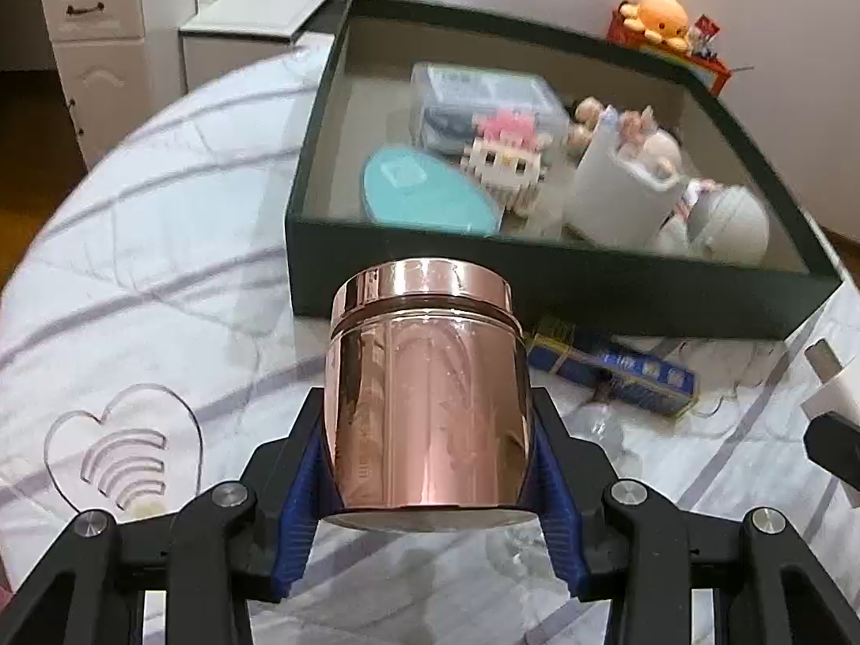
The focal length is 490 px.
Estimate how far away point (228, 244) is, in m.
0.207
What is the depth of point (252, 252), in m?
0.207
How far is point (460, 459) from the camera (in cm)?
8.3
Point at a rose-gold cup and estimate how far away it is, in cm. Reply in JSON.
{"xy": [428, 409], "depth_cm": 8.7}
